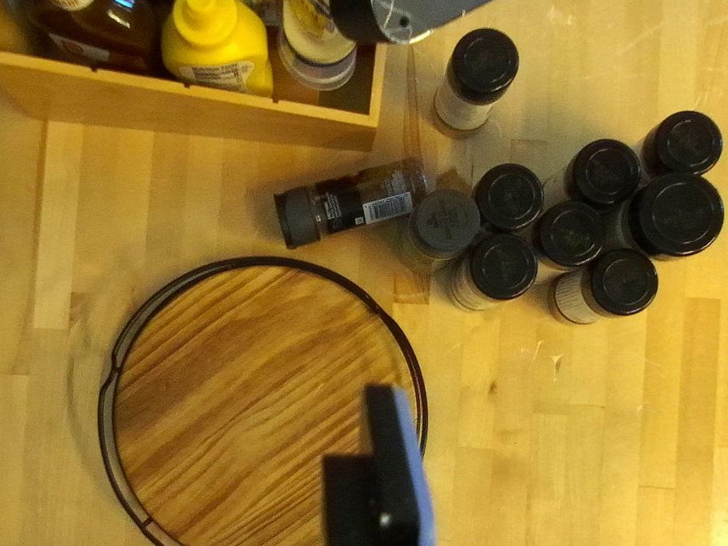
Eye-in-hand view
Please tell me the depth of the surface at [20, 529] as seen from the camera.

0.637 meters

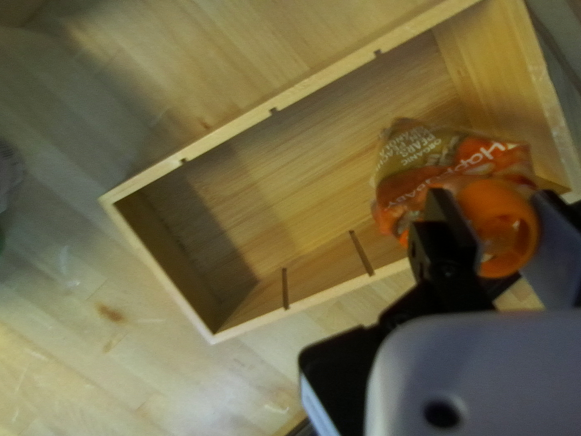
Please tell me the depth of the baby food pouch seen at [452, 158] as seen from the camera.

0.203 meters

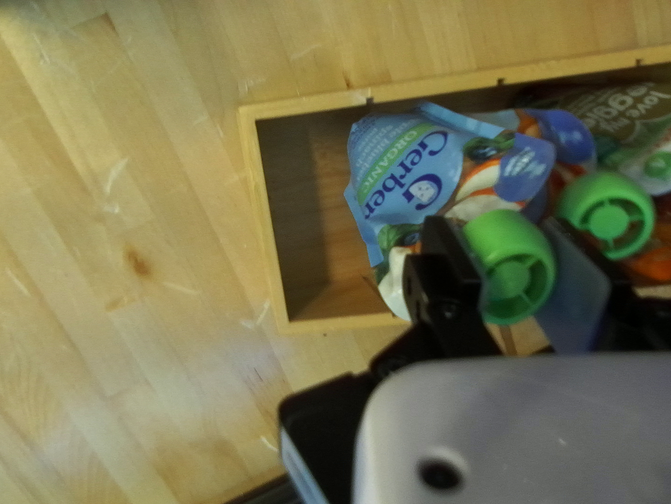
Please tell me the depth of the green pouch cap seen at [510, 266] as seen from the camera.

0.144 meters

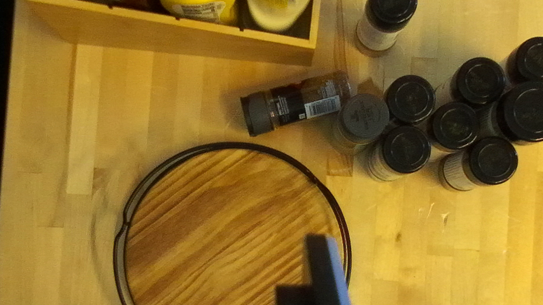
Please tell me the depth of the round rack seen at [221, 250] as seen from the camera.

0.638 meters

